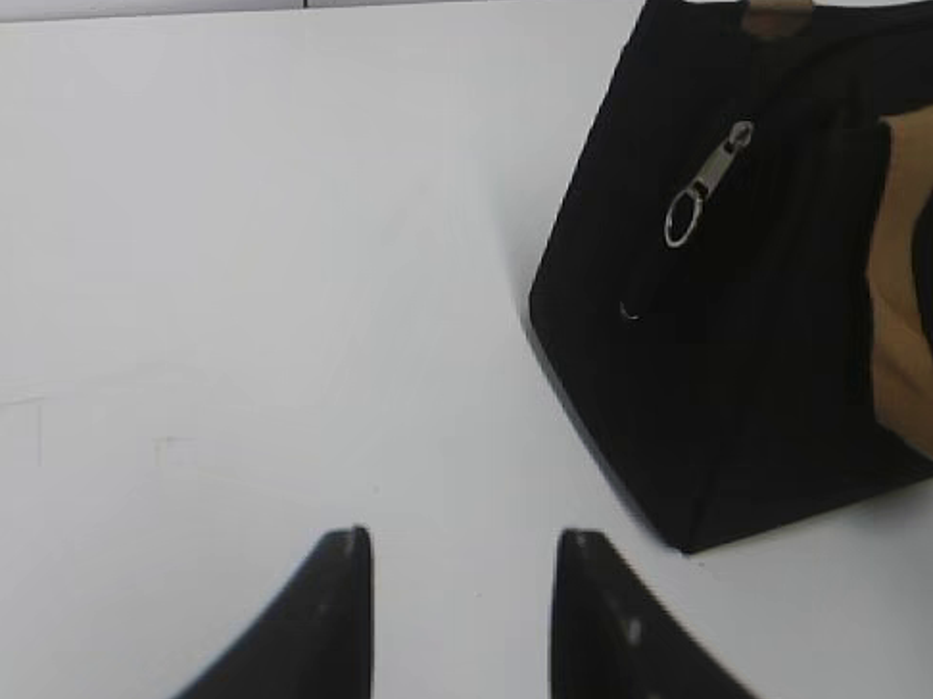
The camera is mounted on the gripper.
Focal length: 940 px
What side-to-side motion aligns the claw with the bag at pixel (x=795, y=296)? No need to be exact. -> 11 cm right, approximately.
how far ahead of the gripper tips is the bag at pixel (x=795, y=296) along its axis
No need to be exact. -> Approx. 19 cm.
